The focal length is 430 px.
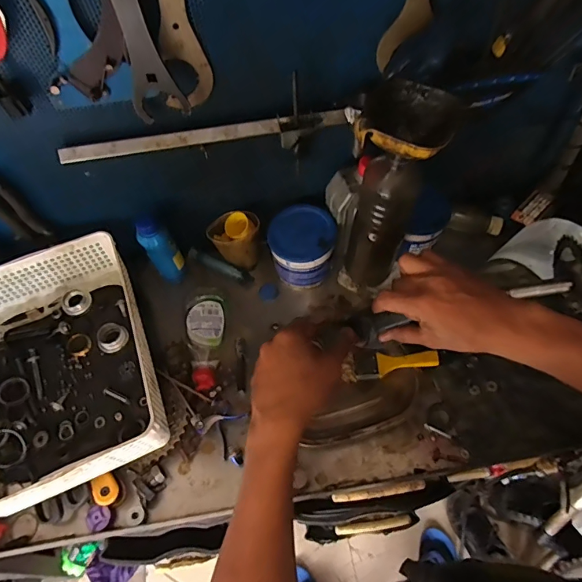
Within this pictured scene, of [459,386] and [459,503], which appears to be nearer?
[459,386]

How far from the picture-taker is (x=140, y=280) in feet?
2.352

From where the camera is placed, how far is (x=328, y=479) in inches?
22.11

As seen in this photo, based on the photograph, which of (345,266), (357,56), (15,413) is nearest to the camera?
(357,56)

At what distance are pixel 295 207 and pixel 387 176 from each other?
17.5 centimetres

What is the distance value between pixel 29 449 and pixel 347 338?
43.9 centimetres

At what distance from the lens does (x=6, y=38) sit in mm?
412

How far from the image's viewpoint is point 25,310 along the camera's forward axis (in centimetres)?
67.3

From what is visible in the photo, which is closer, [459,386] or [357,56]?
[357,56]

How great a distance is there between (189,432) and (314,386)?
0.274 metres

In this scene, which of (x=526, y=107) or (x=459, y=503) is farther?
(x=459, y=503)

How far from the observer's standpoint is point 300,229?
65.7cm

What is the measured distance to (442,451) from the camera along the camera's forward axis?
22.53 inches

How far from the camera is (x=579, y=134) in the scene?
60.9 centimetres

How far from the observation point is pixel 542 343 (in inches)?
15.15

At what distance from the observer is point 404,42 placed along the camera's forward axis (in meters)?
0.494

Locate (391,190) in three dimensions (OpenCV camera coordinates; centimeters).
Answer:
(12.6, -12.6, 53.8)

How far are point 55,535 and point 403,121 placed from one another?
2.205ft

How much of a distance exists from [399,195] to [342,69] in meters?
0.168

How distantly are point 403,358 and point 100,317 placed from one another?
46.2cm

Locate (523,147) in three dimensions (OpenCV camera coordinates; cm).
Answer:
(36.2, -22.3, 67.0)

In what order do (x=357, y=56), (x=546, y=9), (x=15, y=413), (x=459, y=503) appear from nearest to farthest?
(x=546, y=9), (x=357, y=56), (x=15, y=413), (x=459, y=503)

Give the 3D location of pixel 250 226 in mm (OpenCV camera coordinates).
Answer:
(-63, -101, 670)
